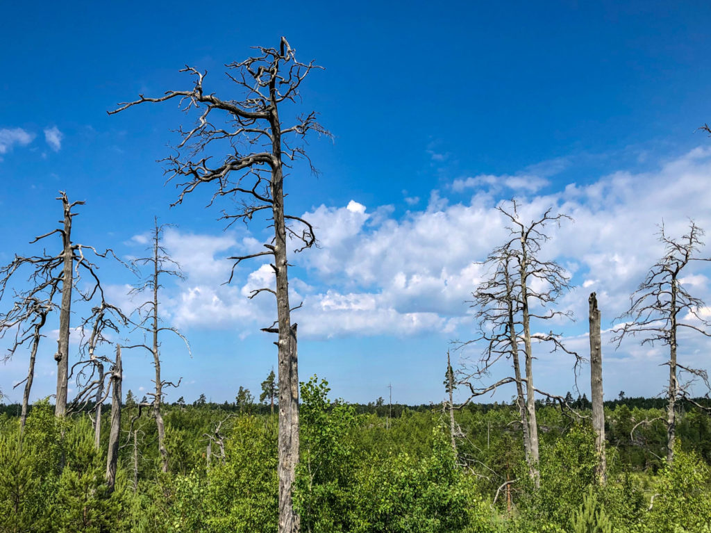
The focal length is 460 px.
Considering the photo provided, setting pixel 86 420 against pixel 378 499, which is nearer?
pixel 378 499

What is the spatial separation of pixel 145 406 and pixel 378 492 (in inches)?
430

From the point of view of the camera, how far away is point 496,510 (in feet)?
48.0

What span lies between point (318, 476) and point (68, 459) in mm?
8236

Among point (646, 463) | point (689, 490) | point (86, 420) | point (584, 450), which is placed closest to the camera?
point (689, 490)

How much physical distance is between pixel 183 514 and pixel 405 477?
7147mm

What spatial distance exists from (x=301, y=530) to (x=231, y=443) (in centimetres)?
972

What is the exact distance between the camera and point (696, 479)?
1046 centimetres

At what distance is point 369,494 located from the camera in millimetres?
12602

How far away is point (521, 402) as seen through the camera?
18906mm

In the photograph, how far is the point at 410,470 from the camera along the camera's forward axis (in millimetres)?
12078

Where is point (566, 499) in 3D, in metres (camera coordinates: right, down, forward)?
(5.37, 5.94, 11.62)

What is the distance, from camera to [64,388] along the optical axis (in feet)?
48.3

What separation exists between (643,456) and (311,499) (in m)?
58.9

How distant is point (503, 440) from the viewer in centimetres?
4722

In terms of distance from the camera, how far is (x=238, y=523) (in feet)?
43.6

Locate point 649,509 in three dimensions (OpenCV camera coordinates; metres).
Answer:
(8.39, 6.91, 13.02)

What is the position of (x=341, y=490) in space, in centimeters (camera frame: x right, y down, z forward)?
(-35, 585, 1195)

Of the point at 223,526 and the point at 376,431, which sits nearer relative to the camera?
the point at 223,526

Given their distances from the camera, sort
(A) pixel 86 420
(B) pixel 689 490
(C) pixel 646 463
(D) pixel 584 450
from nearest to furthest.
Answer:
(B) pixel 689 490, (D) pixel 584 450, (A) pixel 86 420, (C) pixel 646 463

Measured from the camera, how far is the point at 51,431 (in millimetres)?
15891

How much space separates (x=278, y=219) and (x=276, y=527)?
8716 mm

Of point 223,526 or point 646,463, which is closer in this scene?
point 223,526
